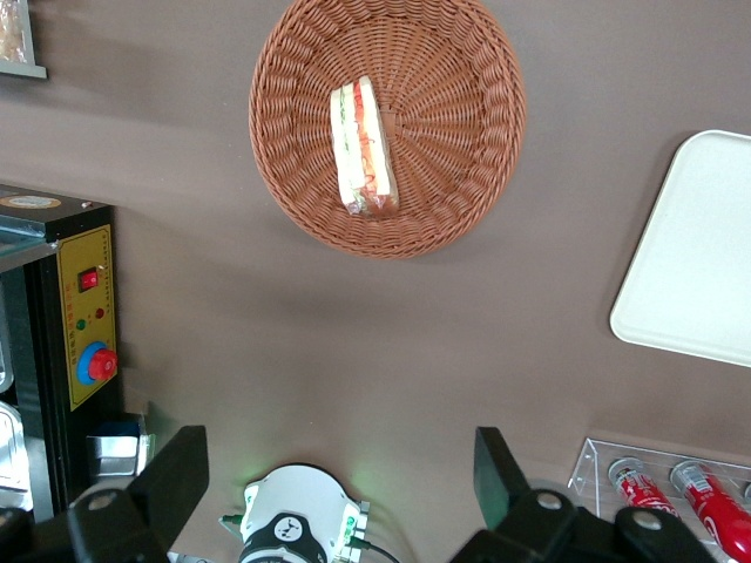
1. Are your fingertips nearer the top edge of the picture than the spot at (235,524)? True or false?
True
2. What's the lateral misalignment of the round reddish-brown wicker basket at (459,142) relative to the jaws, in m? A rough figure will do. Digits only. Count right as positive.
0.11
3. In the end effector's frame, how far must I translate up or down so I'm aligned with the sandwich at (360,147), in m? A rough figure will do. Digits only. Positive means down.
-0.14
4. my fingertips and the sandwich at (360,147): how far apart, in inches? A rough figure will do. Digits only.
14
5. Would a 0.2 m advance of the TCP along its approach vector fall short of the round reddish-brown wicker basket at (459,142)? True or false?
True
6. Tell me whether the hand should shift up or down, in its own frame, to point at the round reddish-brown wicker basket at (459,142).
up
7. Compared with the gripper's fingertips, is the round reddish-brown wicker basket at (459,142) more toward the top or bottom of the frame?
Top
